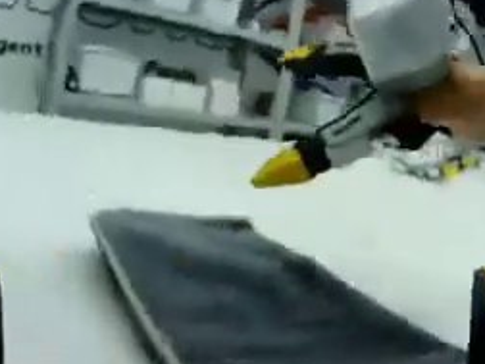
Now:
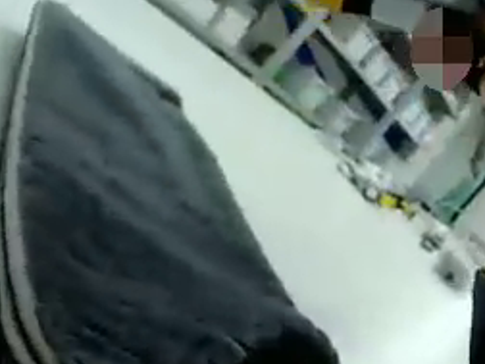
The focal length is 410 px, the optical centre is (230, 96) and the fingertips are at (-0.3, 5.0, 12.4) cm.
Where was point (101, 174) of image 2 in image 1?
[239, 346]
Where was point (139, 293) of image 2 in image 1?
out of view
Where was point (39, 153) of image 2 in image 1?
out of view
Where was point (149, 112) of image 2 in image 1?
[239, 259]
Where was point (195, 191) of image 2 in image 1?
[313, 304]
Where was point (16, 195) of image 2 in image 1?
out of view
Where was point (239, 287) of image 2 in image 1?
out of view
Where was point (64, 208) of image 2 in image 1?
out of view
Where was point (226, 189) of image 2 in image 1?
[337, 283]
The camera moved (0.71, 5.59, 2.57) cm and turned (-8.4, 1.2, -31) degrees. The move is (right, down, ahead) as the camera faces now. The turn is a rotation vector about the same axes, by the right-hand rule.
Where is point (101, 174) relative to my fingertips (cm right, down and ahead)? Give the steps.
Same point in image 1: (239, 346)
Lens distortion: too large to triangulate
Depth by eye ≈ 19.7 cm
Right of the camera ≈ -6.5 cm
Down from the camera ≈ 3.9 cm
Offset = (right, down, depth) - fingertips = (-6.5, 3.9, 19.7) - (-0.3, 5.0, 12.4) = (-6.2, -1.1, 7.3) cm
Between the fingers? no
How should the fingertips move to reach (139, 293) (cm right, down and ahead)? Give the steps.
Same point in image 1: out of view, so can't triangulate
Depth by eye ≈ 14.0 cm
Right of the camera ≈ -3.4 cm
Down from the camera ≈ 7.5 cm
Offset = (right, down, depth) - fingertips = (-3.4, 7.5, 14.0) - (-0.3, 5.0, 12.4) = (-3.1, 2.5, 1.6) cm
Between the fingers? no
